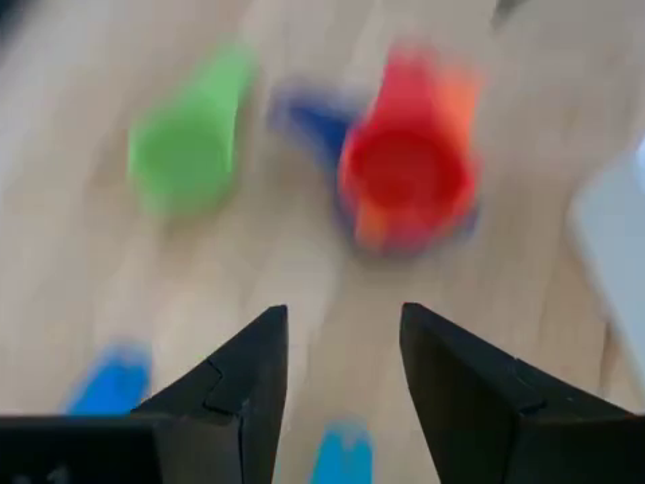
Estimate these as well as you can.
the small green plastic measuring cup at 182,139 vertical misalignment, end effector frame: Up by 2.3 centimeters.
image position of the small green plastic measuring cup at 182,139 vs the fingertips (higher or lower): Higher.
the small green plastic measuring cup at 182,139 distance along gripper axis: 20.9 centimeters.
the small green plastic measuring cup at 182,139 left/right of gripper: Left.
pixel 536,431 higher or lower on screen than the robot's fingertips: Lower.
